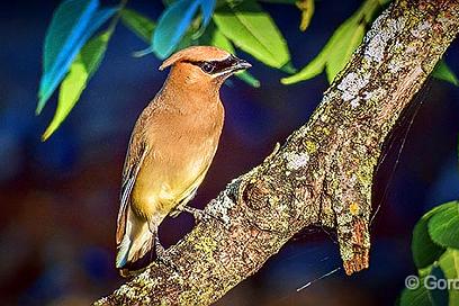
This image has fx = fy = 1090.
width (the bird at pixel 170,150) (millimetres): 50
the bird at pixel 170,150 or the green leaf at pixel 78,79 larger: bird
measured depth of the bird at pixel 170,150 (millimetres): 645
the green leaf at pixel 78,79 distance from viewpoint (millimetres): 647
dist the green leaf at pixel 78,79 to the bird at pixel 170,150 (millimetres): 69
